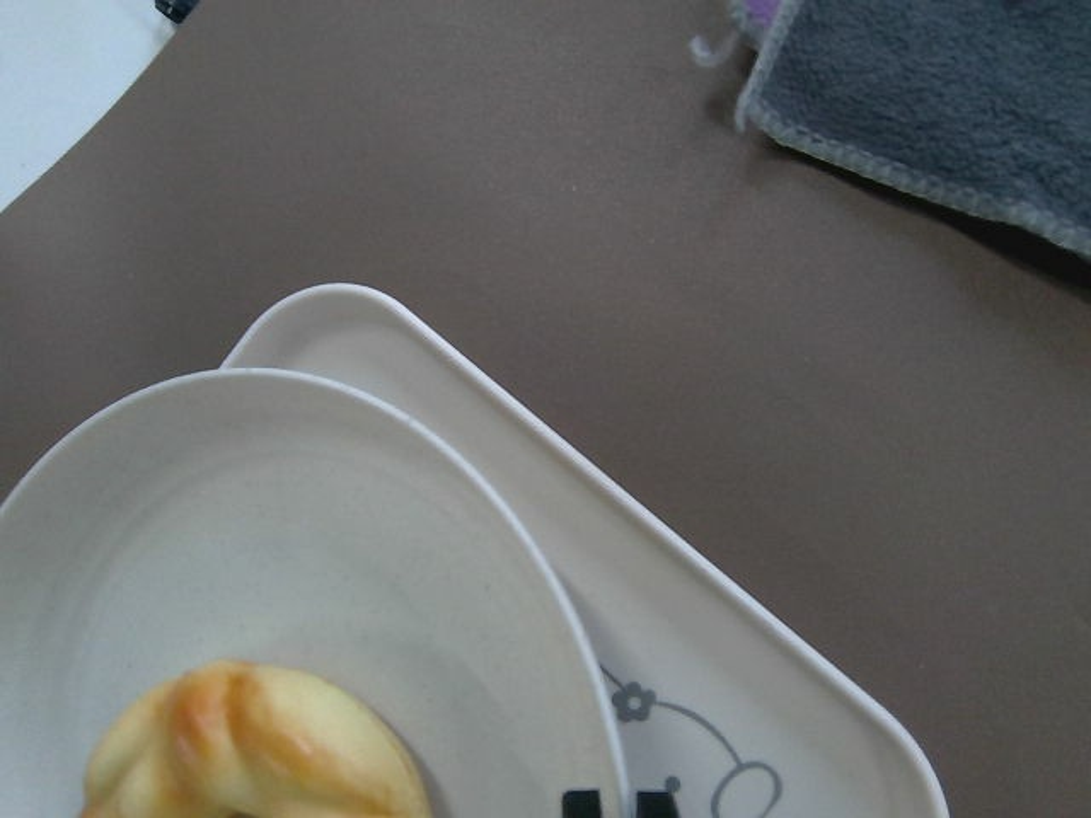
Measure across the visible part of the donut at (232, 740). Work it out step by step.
Physical size ≈ 7.4 cm
Opposite edges: (103, 738), (398, 738)
Size in pixels = 398 - 103 = 295 px
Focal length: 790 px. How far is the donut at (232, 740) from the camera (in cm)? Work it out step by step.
Depth = focal length · physical size / size in pixels = 790 · 7.4 / 295 = 19.8 cm
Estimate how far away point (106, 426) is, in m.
0.204
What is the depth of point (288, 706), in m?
0.188
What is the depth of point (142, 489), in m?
0.212
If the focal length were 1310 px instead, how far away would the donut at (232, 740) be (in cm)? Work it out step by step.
Depth = focal length · physical size / size in pixels = 1310 · 7.4 / 295 = 32.9 cm
